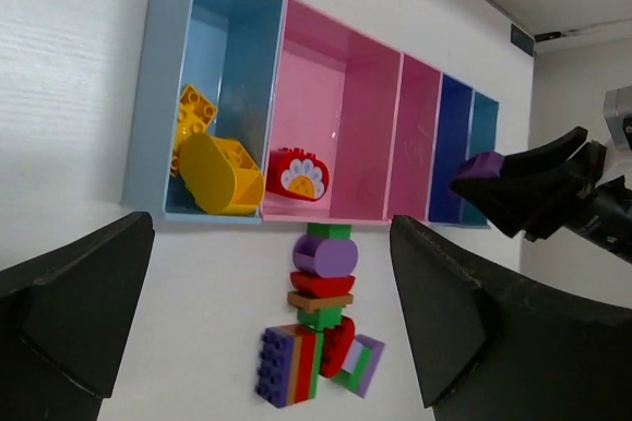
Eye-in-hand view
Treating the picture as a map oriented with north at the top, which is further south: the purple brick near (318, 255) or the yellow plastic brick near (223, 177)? The purple brick
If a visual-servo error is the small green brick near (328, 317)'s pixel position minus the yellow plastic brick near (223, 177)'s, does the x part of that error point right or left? Right
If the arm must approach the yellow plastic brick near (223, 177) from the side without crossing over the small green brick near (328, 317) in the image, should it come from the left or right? Left
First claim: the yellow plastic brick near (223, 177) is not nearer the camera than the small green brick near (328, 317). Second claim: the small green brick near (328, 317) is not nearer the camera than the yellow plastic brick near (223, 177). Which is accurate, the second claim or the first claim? The second claim
